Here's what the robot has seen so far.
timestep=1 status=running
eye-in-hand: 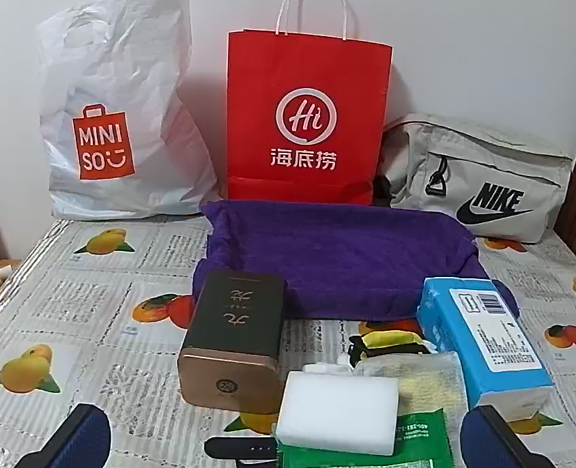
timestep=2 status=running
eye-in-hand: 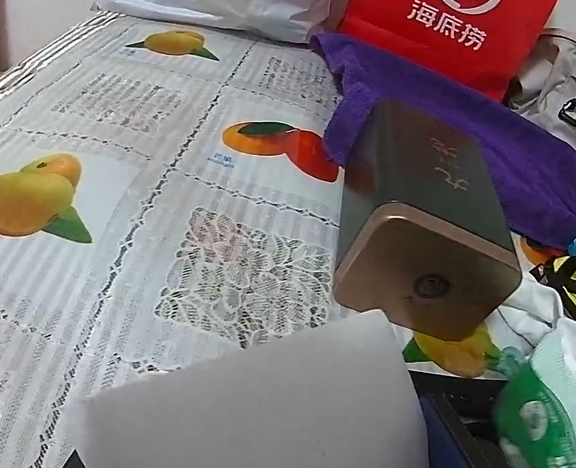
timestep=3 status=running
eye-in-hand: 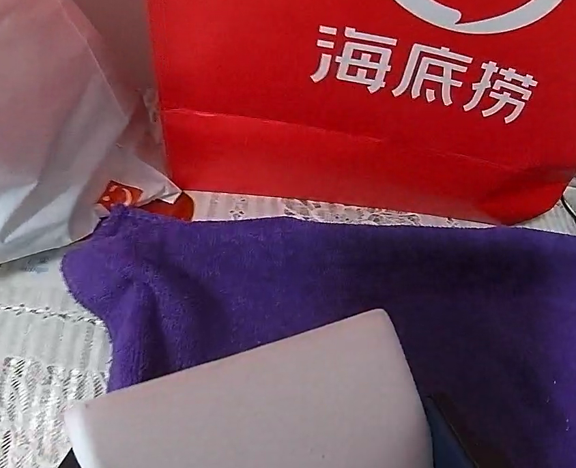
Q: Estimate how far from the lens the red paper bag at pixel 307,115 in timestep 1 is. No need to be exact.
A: 58 centimeters
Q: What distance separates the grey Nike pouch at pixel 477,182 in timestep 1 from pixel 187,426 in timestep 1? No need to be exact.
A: 54 centimeters
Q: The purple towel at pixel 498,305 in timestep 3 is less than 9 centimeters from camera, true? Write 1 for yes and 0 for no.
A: 0
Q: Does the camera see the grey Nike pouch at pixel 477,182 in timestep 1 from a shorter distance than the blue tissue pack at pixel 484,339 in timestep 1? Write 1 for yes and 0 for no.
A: 0
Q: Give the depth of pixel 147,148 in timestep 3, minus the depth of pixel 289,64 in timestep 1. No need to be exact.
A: -34 centimeters
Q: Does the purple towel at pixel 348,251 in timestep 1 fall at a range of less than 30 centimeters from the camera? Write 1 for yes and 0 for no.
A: 0
